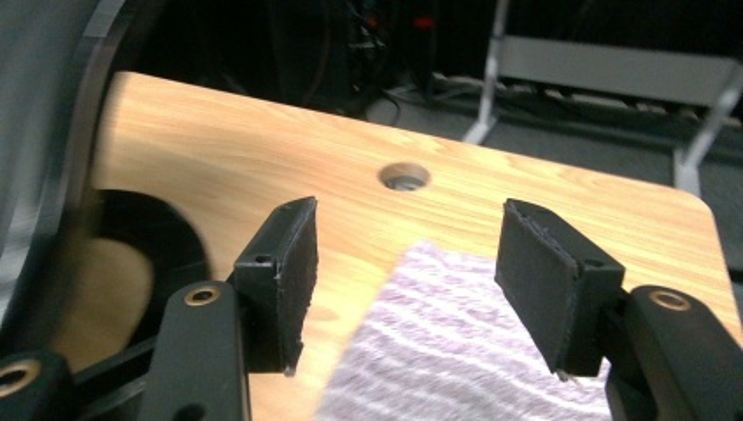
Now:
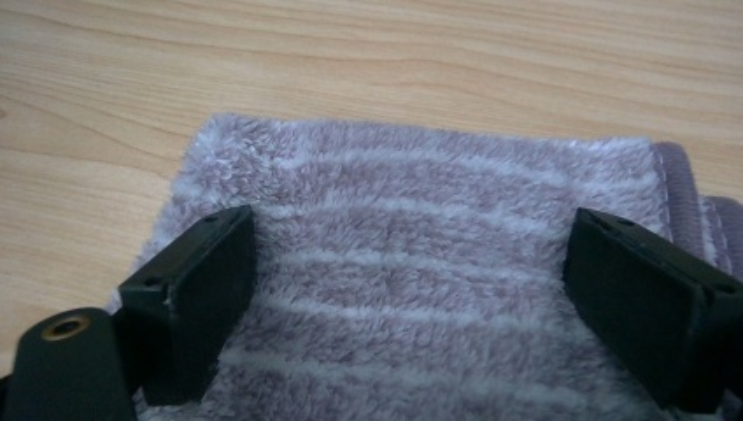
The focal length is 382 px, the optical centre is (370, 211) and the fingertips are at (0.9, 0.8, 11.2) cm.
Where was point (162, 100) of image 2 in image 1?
[376, 234]
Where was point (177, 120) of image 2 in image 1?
[384, 243]
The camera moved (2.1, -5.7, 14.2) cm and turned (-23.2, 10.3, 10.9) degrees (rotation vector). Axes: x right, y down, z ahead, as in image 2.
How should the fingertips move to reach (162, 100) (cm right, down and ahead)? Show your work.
In image 1: (376, 234)
Lens distortion: small
Corrected for the turn = (376, 234) rotated by (23.2, -10.3, -10.9) degrees = (293, 79)
Parallax in x = 293 - 162 = 131 px
Pixels from centre = 293 - 370 = -77 px
Depth = (focal length * move right - pixels from centre * move ahead) / parallax = (382 * 2.1 - (-77) * 14.2) / 131 = (802.2 - (-1093.4)) / 131 = 1895.6 / 131 = 14.5 cm
Right of the camera = (x - centre x) * depth / focal length = (162 - 370) * 14.5 / 382 = -7.9 cm
Down from the camera = (y - centre y) * depth / focal length = (100 - 211) * 14.5 / 382 = -4.2 cm
Offset = (right, down, depth) - fingertips = (-7.9, -4.2, 14.5) - (0.9, 0.8, 11.2) = (-8.8, -5.0, 3.3) cm
Would the fingertips close on that exact spot? no
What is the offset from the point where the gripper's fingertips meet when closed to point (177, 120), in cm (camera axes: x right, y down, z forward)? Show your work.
In image 1: (384, 243)
Lens distortion: small
Corrected for the turn = (384, 243) rotated by (23.2, -10.3, -10.9) degrees = (304, 87)
Parallax in x = 304 - 177 = 127 px
Pixels from centre = 304 - 370 = -66 px
Depth = (focal length * move right - pixels from centre * move ahead) / parallax = (382 * 2.1 - (-66) * 14.2) / 127 = (802.2 - (-937.2)) / 127 = 1739.4 / 127 = 13.7 cm
Right of the camera = (x - centre x) * depth / focal length = (177 - 370) * 13.7 / 382 = -6.9 cm
Down from the camera = (y - centre y) * depth / focal length = (120 - 211) * 13.7 / 382 = -3.3 cm
Offset = (right, down, depth) - fingertips = (-6.9, -3.3, 13.7) - (0.9, 0.8, 11.2) = (-7.8, -4.1, 2.5) cm
Would the fingertips close on that exact spot? no
